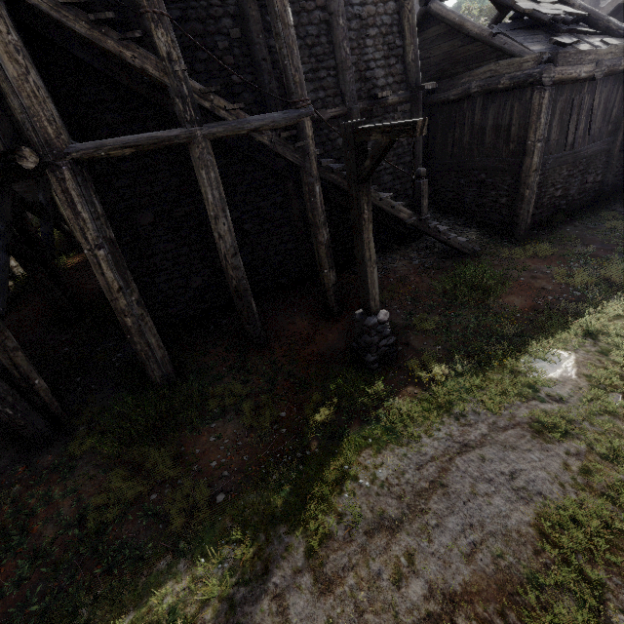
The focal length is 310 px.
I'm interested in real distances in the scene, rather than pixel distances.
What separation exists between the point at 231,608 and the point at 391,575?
1909 mm

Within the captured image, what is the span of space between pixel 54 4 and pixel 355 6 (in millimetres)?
7240

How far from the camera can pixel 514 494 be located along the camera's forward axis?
4.27 m

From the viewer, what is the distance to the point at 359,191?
5301 mm

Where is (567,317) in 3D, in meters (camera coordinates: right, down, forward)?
(5.82, 0.12, 7.10)

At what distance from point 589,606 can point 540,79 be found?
12.4m

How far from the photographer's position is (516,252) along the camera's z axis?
412 inches

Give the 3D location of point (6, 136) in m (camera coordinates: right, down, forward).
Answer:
(-4.90, -2.82, 5.00)

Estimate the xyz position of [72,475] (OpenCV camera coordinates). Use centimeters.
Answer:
(-434, 296, 565)

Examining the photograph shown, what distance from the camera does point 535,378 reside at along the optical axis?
5918 millimetres

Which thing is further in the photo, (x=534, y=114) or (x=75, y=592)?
(x=534, y=114)

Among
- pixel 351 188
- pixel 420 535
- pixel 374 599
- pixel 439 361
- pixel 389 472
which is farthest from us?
pixel 439 361

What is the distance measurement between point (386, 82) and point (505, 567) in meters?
11.6

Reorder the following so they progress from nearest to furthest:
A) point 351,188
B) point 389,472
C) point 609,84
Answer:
point 389,472 < point 351,188 < point 609,84

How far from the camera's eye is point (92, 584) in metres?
4.14

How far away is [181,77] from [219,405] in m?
6.25

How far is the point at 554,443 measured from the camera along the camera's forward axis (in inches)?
190

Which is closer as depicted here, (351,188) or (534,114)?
(351,188)

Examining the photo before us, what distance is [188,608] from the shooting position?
12.1 ft

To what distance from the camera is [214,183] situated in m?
6.34

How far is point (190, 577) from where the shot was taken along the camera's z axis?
3.99 m

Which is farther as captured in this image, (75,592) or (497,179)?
(497,179)

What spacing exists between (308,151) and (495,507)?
7.29 meters
